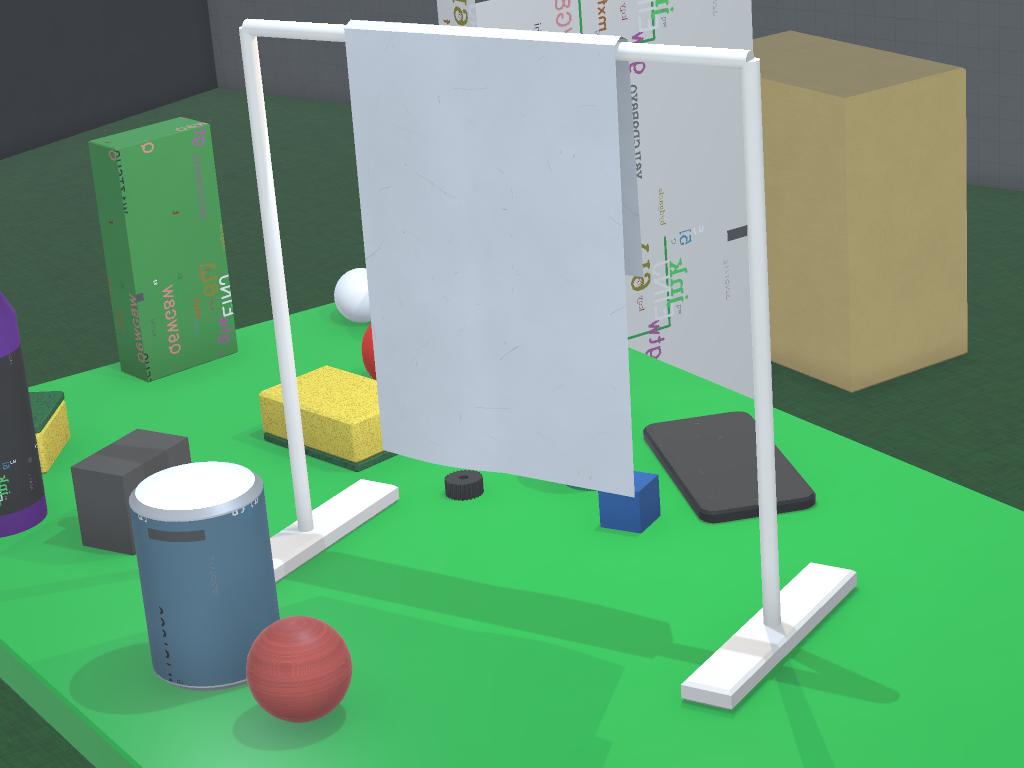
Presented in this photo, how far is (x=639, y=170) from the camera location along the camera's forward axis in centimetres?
295.2

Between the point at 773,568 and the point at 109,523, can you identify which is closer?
the point at 773,568

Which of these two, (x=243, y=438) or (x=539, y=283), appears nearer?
(x=539, y=283)

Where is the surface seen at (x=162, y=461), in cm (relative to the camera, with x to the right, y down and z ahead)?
(-22.2, 4.9, 148.3)

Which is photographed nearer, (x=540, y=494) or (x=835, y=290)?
(x=540, y=494)

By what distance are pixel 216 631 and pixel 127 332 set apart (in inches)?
20.90

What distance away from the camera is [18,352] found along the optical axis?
4.903ft

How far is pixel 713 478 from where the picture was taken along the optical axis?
1494 millimetres

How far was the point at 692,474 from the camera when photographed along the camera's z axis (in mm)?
1503

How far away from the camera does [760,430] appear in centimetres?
124.8

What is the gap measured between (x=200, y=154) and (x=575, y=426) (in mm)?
553

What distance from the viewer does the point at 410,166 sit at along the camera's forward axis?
1.305 metres

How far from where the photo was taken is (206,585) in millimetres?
1267

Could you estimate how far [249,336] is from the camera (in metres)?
1.842

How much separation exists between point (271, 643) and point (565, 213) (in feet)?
0.913

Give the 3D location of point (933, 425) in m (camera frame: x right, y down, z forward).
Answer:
(0.662, 0.065, 3.664)

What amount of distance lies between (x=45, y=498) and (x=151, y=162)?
0.299m
